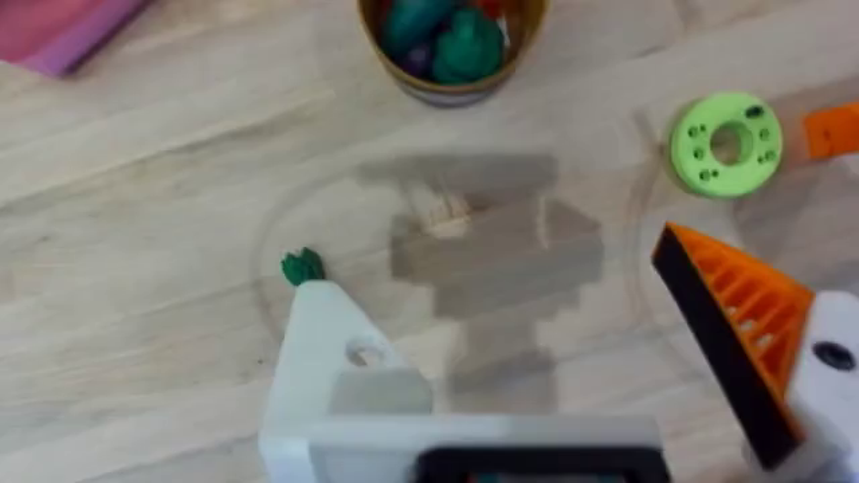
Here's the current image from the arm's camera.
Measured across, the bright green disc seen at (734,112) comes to 9.3 cm.
